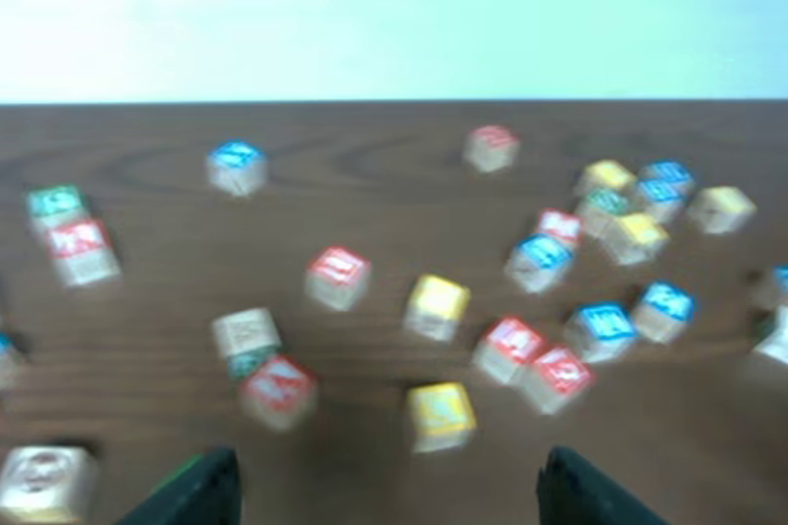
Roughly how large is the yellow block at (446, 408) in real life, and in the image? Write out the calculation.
Actual span ≈ 3.5 cm
Endpoints: (413, 414), (469, 404)
Span in the image = √((469 - 413)² + (414 - 404)²) = 57 px
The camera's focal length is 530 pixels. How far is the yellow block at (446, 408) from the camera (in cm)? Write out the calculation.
Depth = focal length × actual span / span in the image = 530 × 3.5 / 57 = 32.5 cm
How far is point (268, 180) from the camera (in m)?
0.466
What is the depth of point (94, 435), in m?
0.312
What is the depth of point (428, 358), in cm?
37.3
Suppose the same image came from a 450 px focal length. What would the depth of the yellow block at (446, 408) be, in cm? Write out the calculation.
Depth = focal length × actual span / span in the image = 450 × 3.5 / 57 = 27.6 cm
